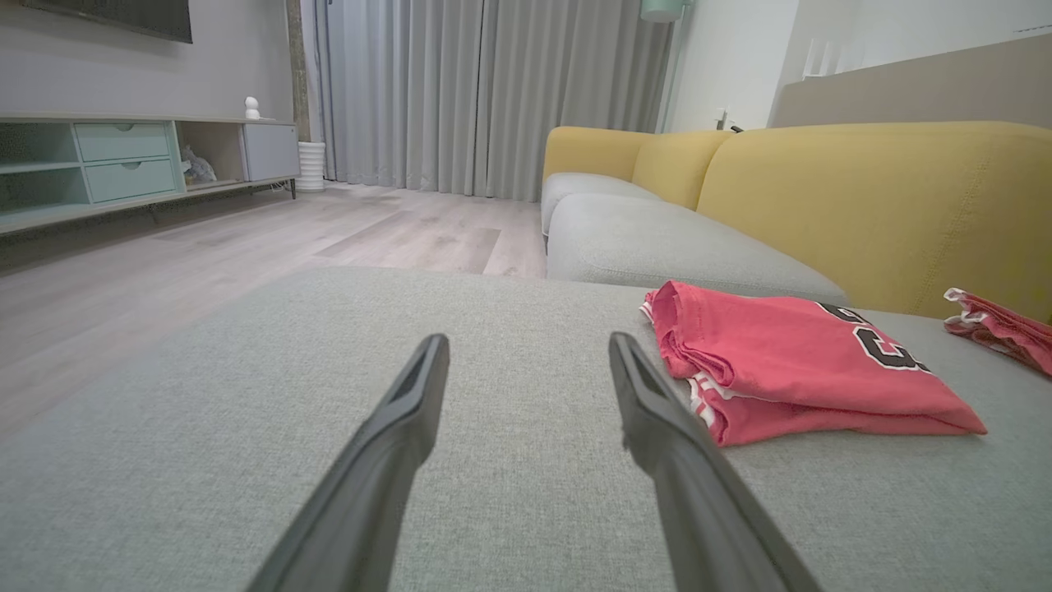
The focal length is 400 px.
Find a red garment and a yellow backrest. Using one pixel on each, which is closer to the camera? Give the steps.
Red garment: pixel (794, 368), depth ≈ 27.8 cm
Yellow backrest: pixel (904, 206), depth ≈ 72.2 cm
Comparison: 27.8 < 72.2
Closer: red garment
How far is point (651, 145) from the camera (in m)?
2.501
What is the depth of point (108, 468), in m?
0.197
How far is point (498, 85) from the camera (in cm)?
347.9
